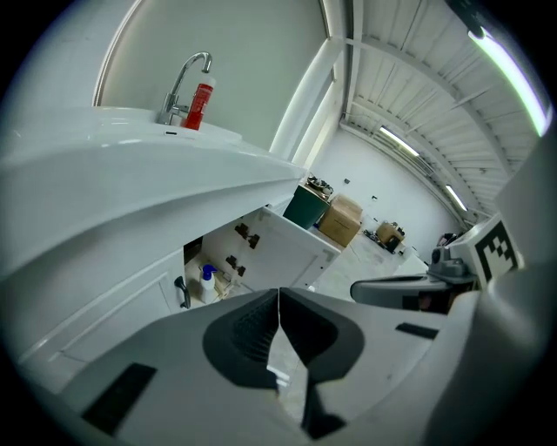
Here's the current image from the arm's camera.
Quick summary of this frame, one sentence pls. A wrist-camera view of a gripper in front of a white sink cabinet with one door open, with cardboard boxes in the background.
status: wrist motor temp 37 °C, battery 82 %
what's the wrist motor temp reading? The wrist motor temp is 37 °C.
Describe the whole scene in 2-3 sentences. A dark-tipped gripper points toward a white vanity whose open cabinet holds a white bottle with a blue top. A chrome faucet and a red and white container are on the sink above, with a mirror-like panel behind them. Beyond the cabinet is a large white room with boxes on the floor and strip lights on a ribbed ceiling.
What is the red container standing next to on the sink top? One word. Faucet
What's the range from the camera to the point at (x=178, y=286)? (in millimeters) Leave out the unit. 196
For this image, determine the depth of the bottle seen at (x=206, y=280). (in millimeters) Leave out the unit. 416
